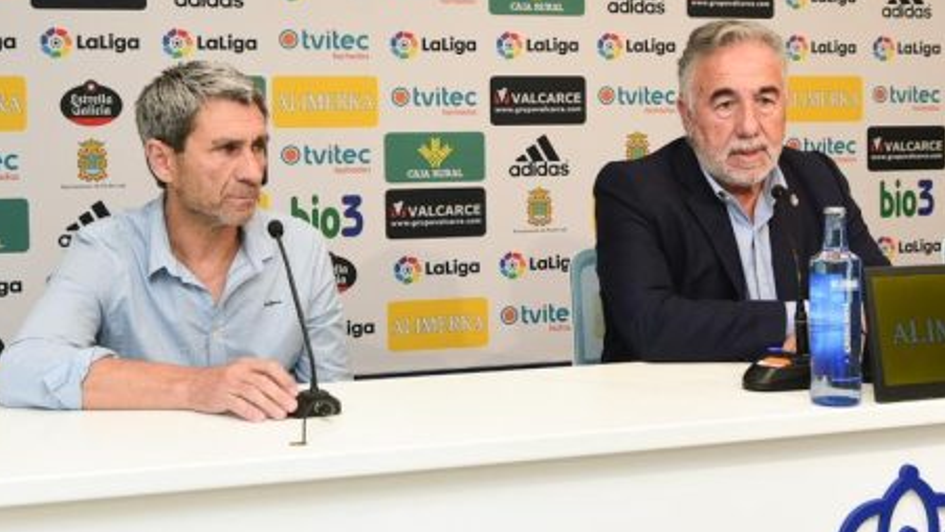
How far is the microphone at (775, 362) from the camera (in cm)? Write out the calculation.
Edges: (777, 186), (775, 391)
Physical size across the line of sight ≈ 29.9 cm
Size in pixels = √((777 − 775)² + (391 − 186)²) = 205 px
Focal length ≈ 1180 px
Distance = focal length × physical size ÷ size in pixels = 1180 × 29.9 ÷ 205 = 172.1 cm
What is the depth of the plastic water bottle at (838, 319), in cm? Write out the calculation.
Edges: (836, 207), (835, 407)
Physical size across the line of sight ≈ 27.6 cm
Size in pixels = √((836 − 835)² + (407 − 207)²) = 200 px
Distance = focal length × physical size ÷ size in pixels = 1180 × 27.6 ÷ 200 = 162.8 cm
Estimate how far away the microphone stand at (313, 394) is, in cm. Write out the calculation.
Edges: (278, 219), (307, 418)
Physical size across the line of sight ≈ 27.2 cm
Size in pixels = √((307 − 278)² + (418 − 219)²) = 201 px
Distance = focal length × physical size ÷ size in pixels = 1180 × 27.2 ÷ 201 = 159.7 cm
